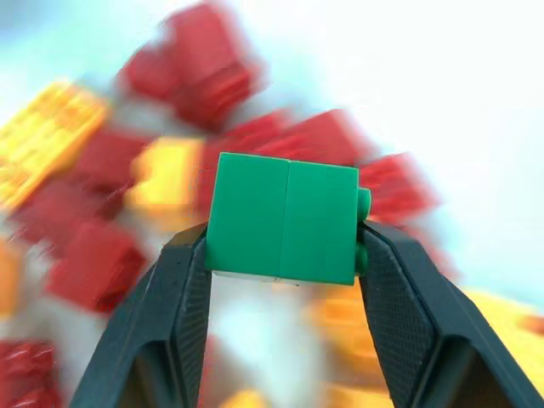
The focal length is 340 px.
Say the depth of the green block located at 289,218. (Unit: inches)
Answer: 3.4 in
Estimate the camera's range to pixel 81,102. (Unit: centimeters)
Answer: 15.7 cm
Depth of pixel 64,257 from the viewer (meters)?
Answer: 0.132 m
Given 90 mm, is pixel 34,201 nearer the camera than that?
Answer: no
